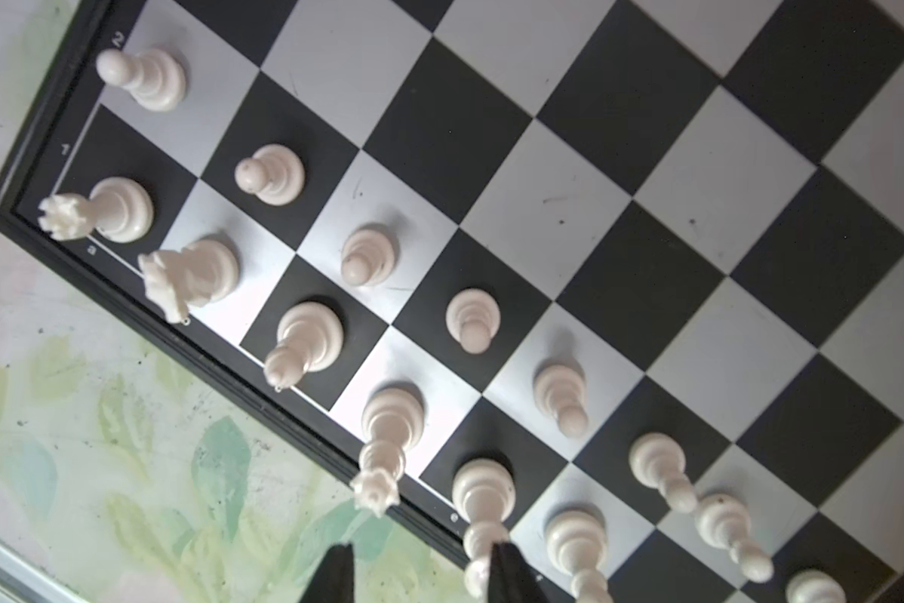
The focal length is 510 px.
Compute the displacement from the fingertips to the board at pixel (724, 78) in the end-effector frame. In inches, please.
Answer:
3.3 inches to the right, 2.8 inches up and 3.3 inches forward to get there.
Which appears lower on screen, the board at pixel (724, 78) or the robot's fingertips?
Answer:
In the camera image, the robot's fingertips appear lower than the board at pixel (724, 78).
